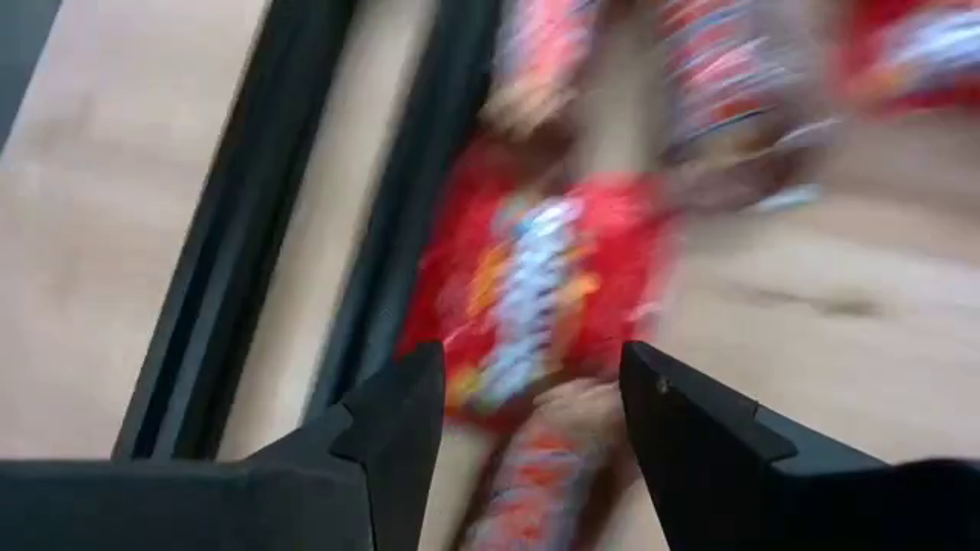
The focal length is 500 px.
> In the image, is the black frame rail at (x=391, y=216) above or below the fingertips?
above
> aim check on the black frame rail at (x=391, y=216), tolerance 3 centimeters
no
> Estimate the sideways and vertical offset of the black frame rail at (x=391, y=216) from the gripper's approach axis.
4.1 centimeters left, then 2.2 centimeters up
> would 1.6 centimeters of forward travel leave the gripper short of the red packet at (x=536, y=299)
yes
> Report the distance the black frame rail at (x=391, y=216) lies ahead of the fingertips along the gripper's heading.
about 5.0 centimeters
